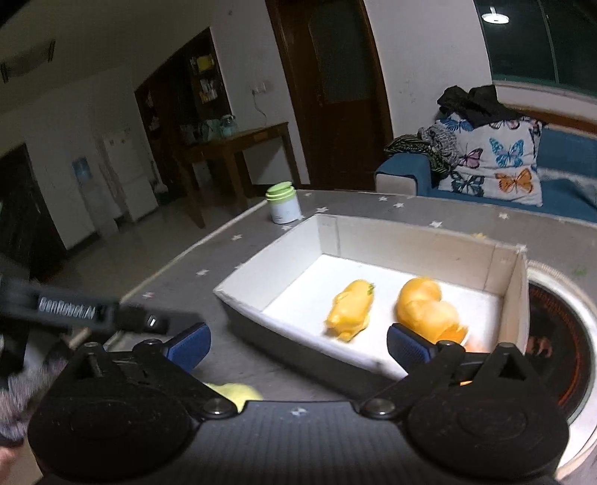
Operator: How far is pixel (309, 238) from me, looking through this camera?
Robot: 0.39 m
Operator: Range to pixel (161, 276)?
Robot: 0.50 m
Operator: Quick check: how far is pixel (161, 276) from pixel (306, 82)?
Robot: 2.28 m
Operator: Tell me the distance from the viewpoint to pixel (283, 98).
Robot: 2.20 m
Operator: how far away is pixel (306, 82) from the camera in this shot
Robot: 2.10 m
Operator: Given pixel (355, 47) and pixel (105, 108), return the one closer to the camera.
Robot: Pixel (355, 47)
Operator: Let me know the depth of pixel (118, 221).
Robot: 3.73 m
